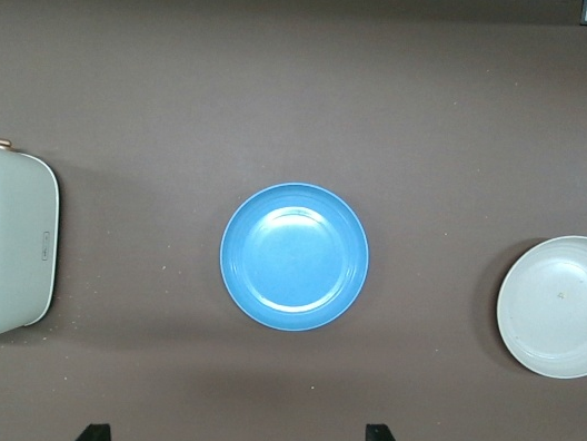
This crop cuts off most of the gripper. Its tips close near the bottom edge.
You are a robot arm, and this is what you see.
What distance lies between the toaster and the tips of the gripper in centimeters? ~42.4 centimetres
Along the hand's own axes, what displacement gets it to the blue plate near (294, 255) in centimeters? right by 4.7 centimetres, up by 4.4 centimetres, forward by 43.5 centimetres
